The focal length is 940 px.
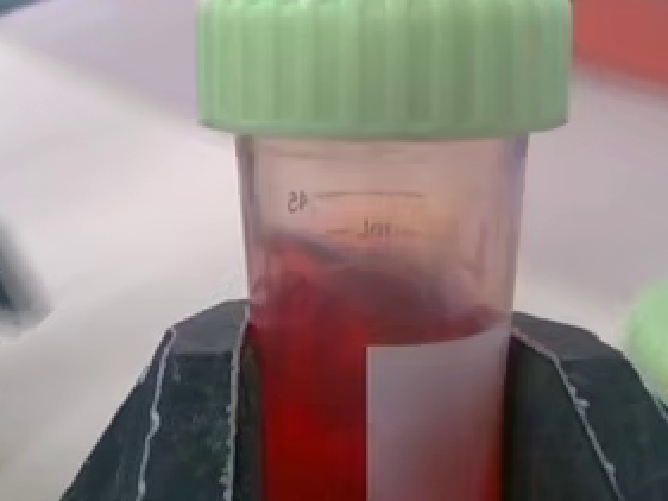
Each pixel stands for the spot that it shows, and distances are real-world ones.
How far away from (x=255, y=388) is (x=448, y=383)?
17 mm

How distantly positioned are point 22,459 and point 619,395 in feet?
0.842

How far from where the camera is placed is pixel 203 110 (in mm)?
82

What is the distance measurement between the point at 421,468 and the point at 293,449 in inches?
0.45

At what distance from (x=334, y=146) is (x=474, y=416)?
0.027m

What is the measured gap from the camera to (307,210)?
0.080 metres

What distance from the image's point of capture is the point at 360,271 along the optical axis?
79 mm

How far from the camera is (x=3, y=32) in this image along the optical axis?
0.682m

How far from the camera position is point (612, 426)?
0.073m

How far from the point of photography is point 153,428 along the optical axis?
0.069 meters

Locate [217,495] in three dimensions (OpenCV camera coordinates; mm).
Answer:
(-8, 16, 62)

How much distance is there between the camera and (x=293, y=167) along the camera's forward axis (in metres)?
0.079

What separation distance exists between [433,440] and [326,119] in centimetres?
3.0

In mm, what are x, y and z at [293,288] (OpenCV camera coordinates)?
(-3, 3, 82)

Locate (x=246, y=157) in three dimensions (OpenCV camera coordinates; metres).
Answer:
(-0.008, -0.008, 0.083)

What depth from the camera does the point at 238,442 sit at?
0.229 ft

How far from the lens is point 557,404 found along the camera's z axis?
0.079m
